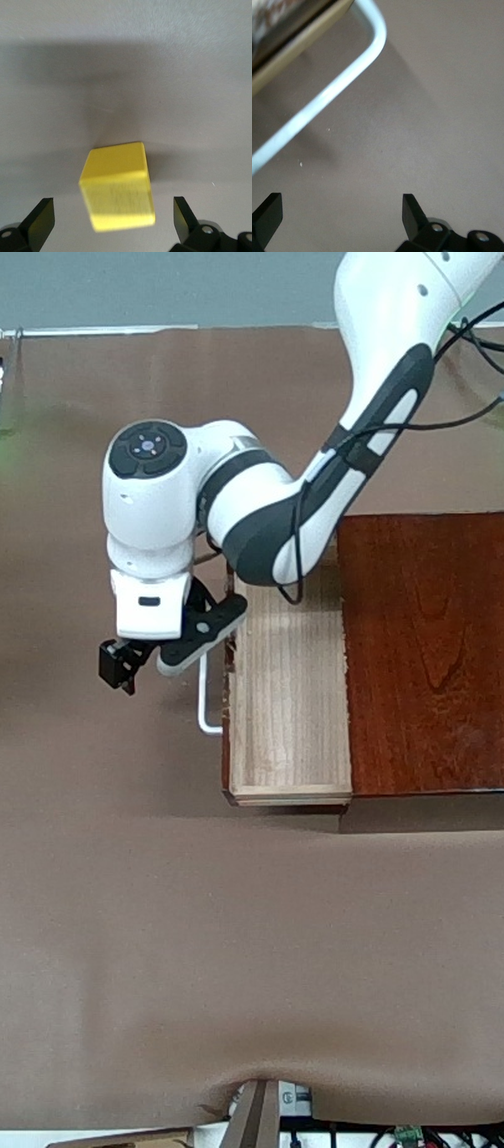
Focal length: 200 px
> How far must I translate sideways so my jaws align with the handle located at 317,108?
1.8 cm to the left
